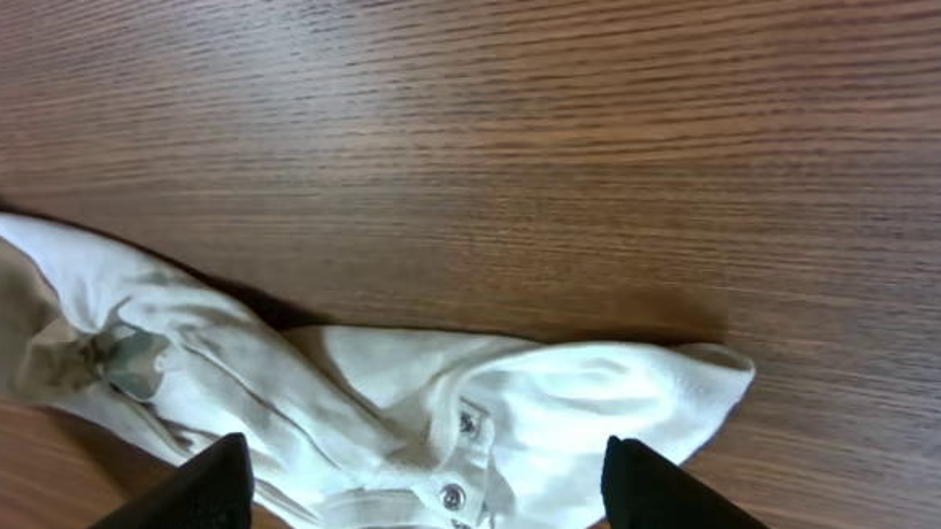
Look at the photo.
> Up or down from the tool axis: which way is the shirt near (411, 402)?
down
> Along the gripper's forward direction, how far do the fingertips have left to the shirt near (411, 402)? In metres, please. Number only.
0.095
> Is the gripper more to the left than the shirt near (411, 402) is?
no
